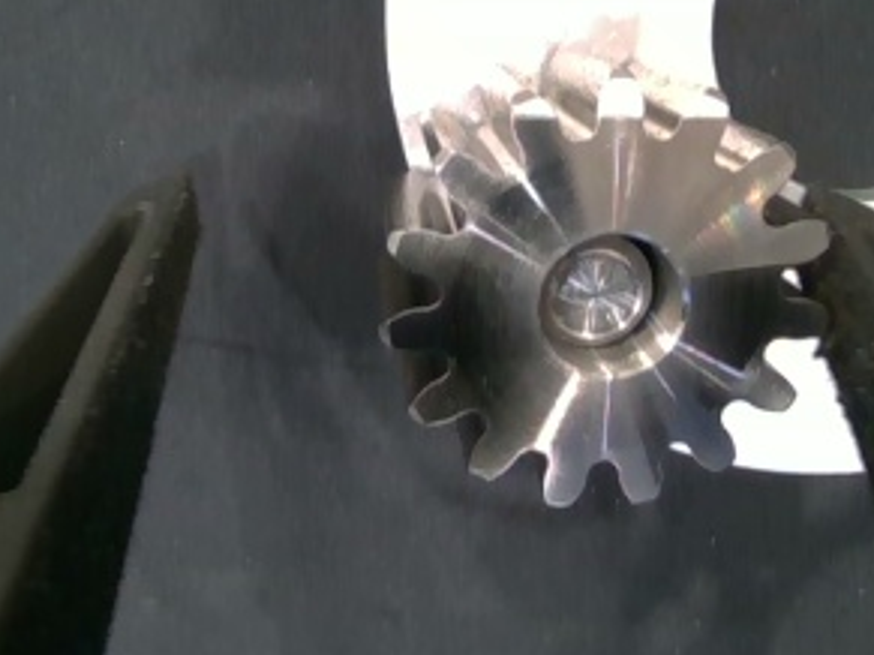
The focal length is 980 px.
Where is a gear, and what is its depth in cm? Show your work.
Pixel: (599, 253)
Opposite edges: (395, 230), (771, 336)
Span in pixels = √((771 - 395)² + (336 - 230)²) = 391 px
Actual span ≈ 4.4 cm
Depth = focal length · actual span / span in pixels = 980 · 4.4 / 391 = 11.0 cm
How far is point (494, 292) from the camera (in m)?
0.11
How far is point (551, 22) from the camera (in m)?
0.13
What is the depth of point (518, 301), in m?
0.11
